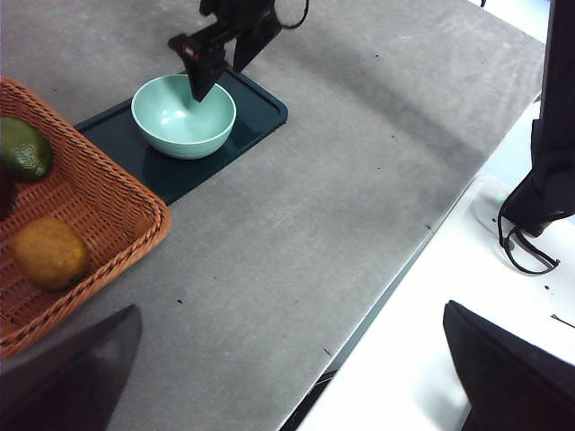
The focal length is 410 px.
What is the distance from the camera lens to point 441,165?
1.965ft

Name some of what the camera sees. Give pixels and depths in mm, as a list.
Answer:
- yellow-brown fruit [49,254]: 362 mm
- green fruit [22,148]: 415 mm

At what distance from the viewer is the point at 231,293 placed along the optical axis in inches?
16.91

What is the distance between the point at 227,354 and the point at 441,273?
10.55 inches

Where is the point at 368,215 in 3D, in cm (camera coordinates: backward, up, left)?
(-52.2, 0.1, -9.5)

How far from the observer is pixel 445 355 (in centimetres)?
43.5

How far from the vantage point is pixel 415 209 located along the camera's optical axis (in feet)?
1.774

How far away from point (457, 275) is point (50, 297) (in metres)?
0.440

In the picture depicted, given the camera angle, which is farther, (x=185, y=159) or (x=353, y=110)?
(x=353, y=110)

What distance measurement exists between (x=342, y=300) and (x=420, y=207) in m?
0.182

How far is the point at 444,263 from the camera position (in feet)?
1.640

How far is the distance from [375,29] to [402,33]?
5.4 centimetres

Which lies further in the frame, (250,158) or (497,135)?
(497,135)

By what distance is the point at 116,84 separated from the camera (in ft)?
1.884

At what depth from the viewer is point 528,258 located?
1.717 ft

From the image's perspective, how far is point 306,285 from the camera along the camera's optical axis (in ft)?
1.475

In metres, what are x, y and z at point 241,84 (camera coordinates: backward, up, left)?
(-0.617, 0.198, 0.081)

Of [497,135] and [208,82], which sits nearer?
[208,82]
